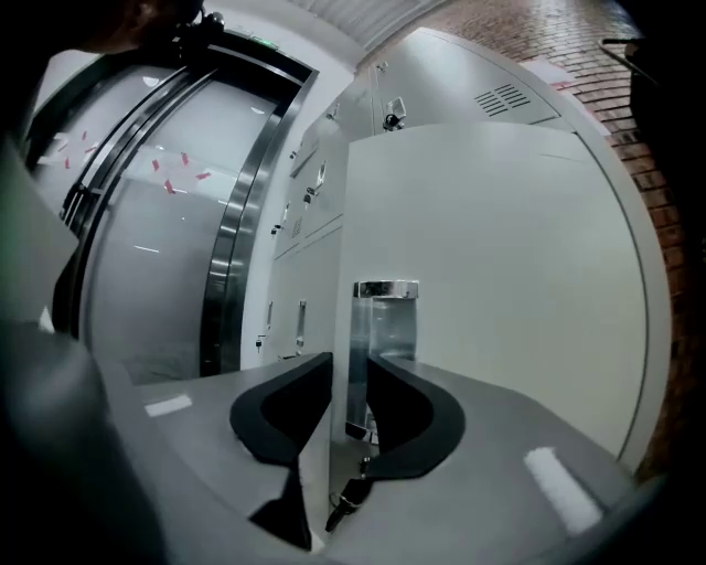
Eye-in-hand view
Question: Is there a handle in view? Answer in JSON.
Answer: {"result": true}

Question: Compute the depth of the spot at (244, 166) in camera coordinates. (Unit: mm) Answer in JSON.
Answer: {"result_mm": 819}

